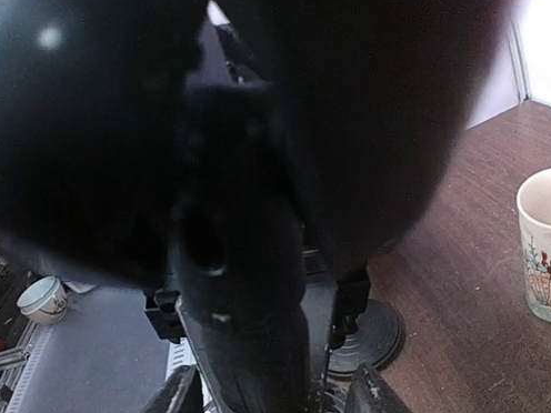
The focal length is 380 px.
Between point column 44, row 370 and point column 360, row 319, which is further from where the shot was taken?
point column 44, row 370

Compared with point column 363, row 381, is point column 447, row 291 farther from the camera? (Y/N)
Y

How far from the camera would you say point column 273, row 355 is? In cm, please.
7.6

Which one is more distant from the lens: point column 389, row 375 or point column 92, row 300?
point column 92, row 300

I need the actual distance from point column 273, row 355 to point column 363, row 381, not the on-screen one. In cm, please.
2.5

